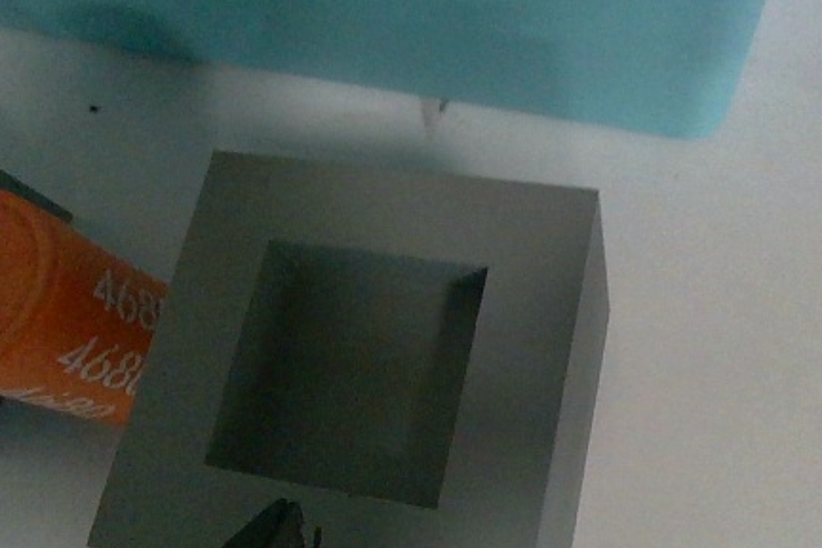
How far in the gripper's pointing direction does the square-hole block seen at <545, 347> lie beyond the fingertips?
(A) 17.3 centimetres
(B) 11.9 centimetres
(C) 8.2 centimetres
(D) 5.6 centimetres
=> D
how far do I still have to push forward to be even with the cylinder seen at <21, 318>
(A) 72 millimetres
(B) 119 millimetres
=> A
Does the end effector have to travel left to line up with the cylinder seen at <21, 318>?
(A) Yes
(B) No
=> A
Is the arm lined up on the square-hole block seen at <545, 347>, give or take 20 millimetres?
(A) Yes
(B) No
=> A
